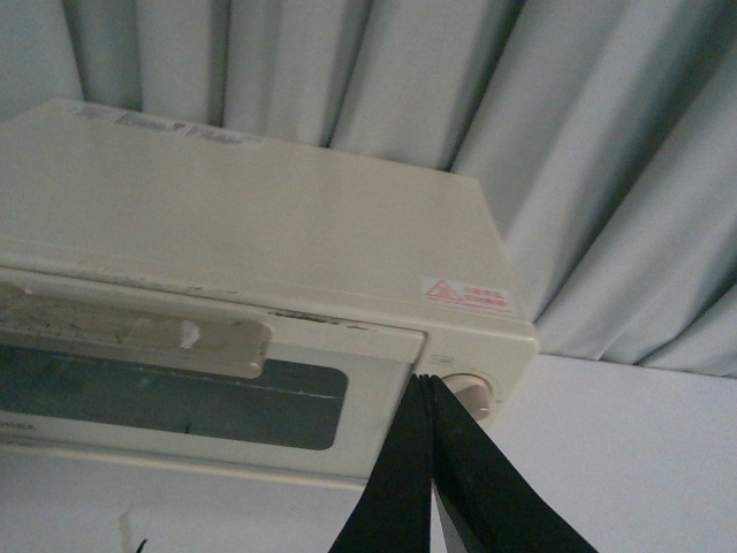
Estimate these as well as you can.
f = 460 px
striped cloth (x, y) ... No striped cloth in this image.
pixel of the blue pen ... Not in view.
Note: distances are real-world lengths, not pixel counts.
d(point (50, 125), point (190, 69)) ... 107 mm.
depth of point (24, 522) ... 309 mm.
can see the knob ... Yes.
